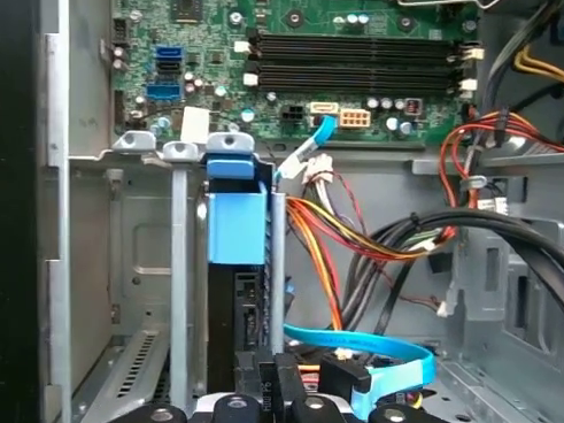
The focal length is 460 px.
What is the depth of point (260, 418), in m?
0.107
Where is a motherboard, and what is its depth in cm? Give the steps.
Location: (273, 27)
Opposite edges: (113, 35), (476, 35)
Size in the image = 476 - 113 = 363 px
True size: about 24.8 cm
Depth = focal length * true size / size in the image = 460 * 24.8 / 363 = 31.4 cm
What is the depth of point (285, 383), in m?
0.130
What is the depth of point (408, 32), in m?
0.311
